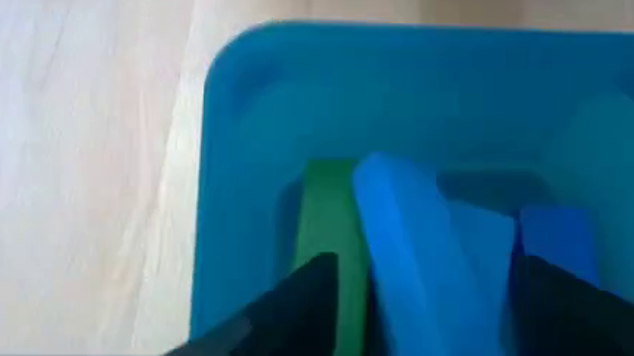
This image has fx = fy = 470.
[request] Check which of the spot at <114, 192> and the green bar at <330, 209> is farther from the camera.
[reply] spot at <114, 192>
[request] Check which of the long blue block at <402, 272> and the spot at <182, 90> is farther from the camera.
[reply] spot at <182, 90>
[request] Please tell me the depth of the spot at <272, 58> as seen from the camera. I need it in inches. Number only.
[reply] 5
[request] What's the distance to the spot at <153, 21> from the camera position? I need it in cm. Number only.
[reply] 20
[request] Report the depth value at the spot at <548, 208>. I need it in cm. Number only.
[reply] 15
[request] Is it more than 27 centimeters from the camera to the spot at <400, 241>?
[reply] no
